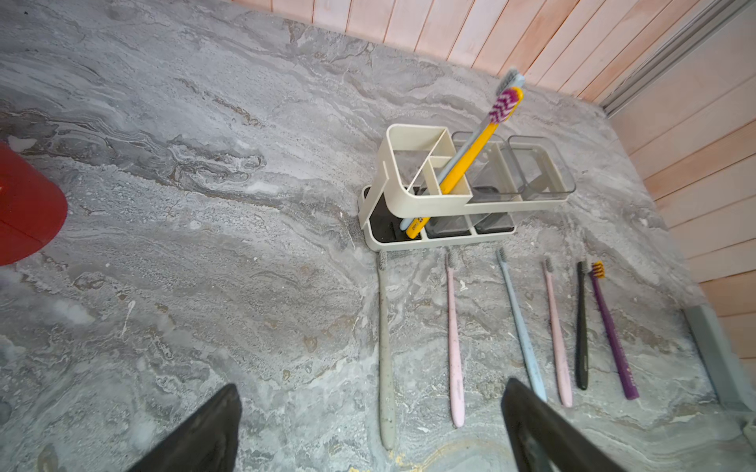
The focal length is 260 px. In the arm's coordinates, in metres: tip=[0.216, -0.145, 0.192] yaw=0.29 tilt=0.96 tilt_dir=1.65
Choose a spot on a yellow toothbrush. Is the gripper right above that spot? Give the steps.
Yellow toothbrush: at (510, 97)
Spot straight below the gripper: (317, 385)
Offset right in the image ~ 0.099 m
Offset up in the image ~ 0.169 m
Image right, in the arm's axes = (cos(yaw), sin(yaw)) = (cos(0.29), sin(0.29)) = (0.958, 0.286)
Image up, in the arm's axes = (-sin(yaw), cos(yaw)) = (-0.286, 0.958)
Move = offset right * image right + offset up * image up = 0.099 * (0.958, 0.286) + 0.169 * (-0.286, 0.958) = (0.047, 0.190) m
New position = tip + move = (0.216, -0.145) + (0.047, 0.190) = (0.263, 0.045) m
Distance to move = sqrt(0.047**2 + 0.190**2) = 0.196 m
Lined up (within 0.02 m)? 0.196 >= 0.02, so no
